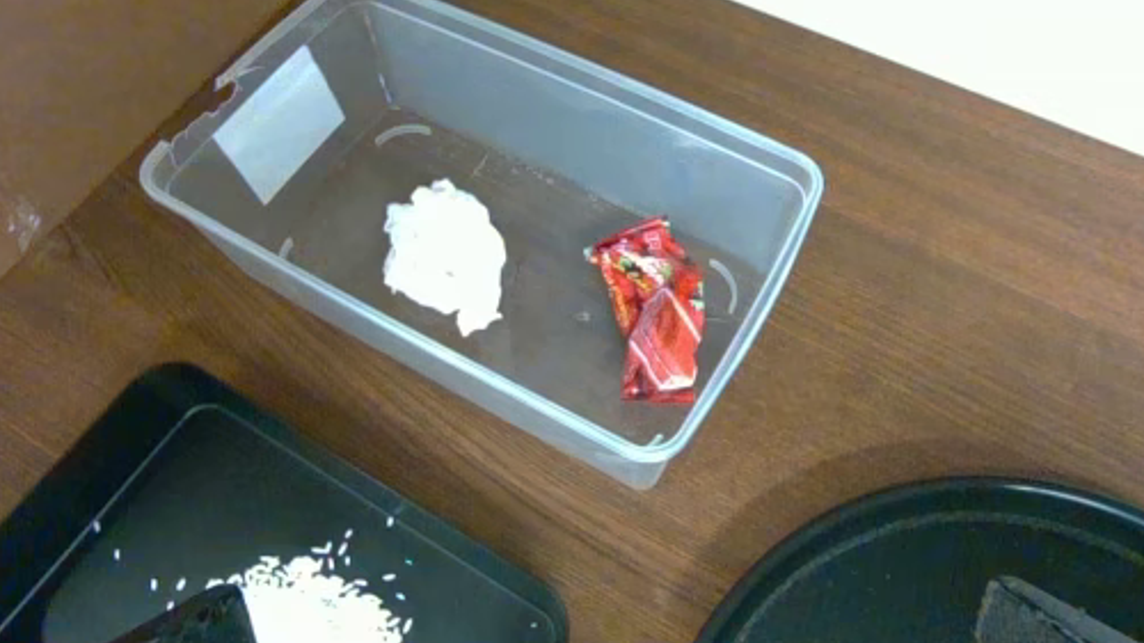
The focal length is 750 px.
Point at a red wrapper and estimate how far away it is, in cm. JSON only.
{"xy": [648, 268], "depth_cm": 42.8}
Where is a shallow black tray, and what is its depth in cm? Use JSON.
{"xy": [191, 490], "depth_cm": 40.0}
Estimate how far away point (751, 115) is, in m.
0.524
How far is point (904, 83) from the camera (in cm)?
53.8
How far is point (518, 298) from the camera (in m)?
0.454
